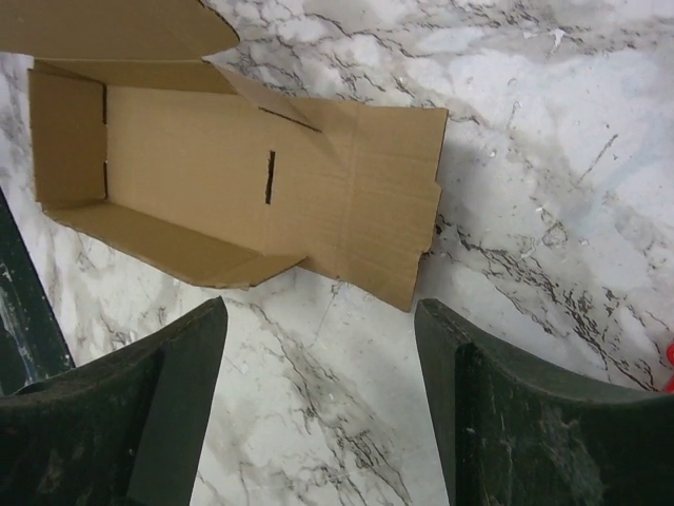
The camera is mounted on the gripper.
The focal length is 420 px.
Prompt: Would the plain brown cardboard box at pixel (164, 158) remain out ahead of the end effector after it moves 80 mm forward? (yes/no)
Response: Yes

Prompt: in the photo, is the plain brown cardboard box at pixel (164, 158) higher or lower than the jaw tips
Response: Higher

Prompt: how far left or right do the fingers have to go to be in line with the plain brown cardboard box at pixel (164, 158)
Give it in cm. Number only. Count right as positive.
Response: -11

